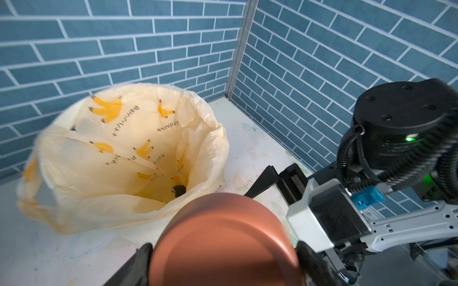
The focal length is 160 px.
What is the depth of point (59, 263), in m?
0.375
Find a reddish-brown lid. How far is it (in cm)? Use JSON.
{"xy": [223, 243], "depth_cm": 7.6}
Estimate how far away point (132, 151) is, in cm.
37.5
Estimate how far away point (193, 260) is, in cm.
7.8
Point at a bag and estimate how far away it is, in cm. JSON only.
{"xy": [137, 143], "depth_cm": 40.1}
